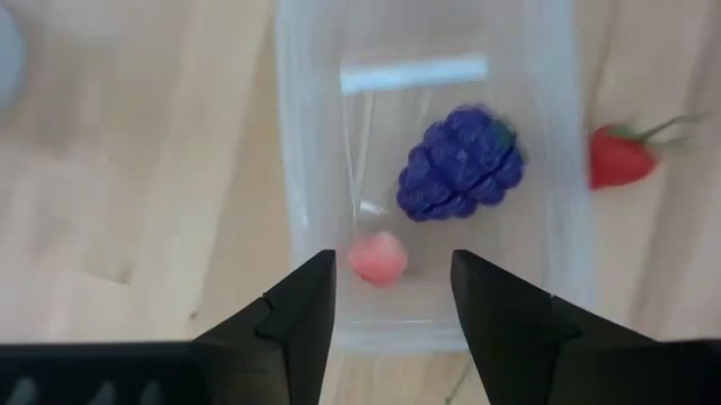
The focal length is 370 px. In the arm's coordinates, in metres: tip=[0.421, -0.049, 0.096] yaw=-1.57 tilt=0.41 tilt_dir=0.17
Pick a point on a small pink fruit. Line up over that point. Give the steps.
Small pink fruit: pixel (377, 258)
Going straight down, the gripper lands at: (395, 251)
Gap right in the image: about -0.008 m
Gap up in the image: about -0.003 m
Image right, in the arm's axes = (cos(yaw), sin(yaw)) = (cos(-1.57), sin(-1.57)) = (0.001, -1.000)
Image up, in the arm's axes = (-sin(yaw), cos(yaw)) = (1.000, 0.001)
Move = gap right * image right + gap up * image up = -0.008 * (0.001, -1.000) + (-0.003) * (1.000, 0.001) = (-0.003, 0.008) m
Goal = tip + move = (0.421, -0.049) + (-0.003, 0.008) = (0.418, -0.041) m
Distance to move = sqrt((-0.003)^2 + 0.008^2) = 0.009 m
Lined up before the move (within 0.02 m)? 0.009 < 0.02, so yes
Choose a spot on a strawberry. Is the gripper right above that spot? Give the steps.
Strawberry: pixel (620, 158)
Going straight down, the gripper lands at: (395, 251)
Gap right in the image: about 0.105 m
Gap up in the image: about 0.044 m
Image right, in the arm's axes = (cos(yaw), sin(yaw)) = (cos(-1.57), sin(-1.57)) = (0.001, -1.000)
Image up, in the arm's axes = (-sin(yaw), cos(yaw)) = (1.000, 0.001)
Move = gap right * image right + gap up * image up = 0.105 * (0.001, -1.000) + 0.044 * (1.000, 0.001) = (0.044, -0.105) m
Goal = tip + move = (0.421, -0.049) + (0.044, -0.105) = (0.465, -0.154) m
Distance to move = sqrt(0.044^2 + (-0.105)^2) = 0.114 m
Lined up (within 0.02 m)? 0.114 >= 0.02, so no
